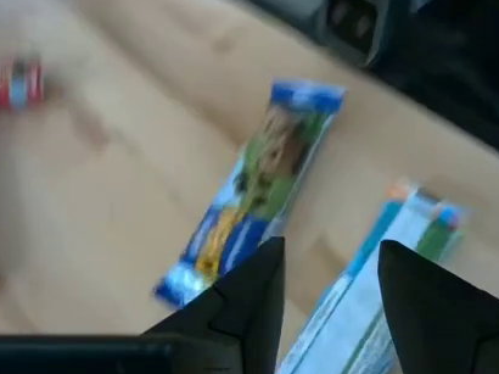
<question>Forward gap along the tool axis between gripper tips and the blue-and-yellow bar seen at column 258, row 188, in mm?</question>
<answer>78 millimeters</answer>
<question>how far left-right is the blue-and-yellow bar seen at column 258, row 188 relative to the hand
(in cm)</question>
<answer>left 3.1 centimeters</answer>
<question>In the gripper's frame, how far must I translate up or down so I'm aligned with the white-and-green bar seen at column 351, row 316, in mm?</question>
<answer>down 40 millimeters</answer>
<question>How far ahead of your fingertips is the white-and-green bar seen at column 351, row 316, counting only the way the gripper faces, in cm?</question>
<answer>2.8 centimeters</answer>
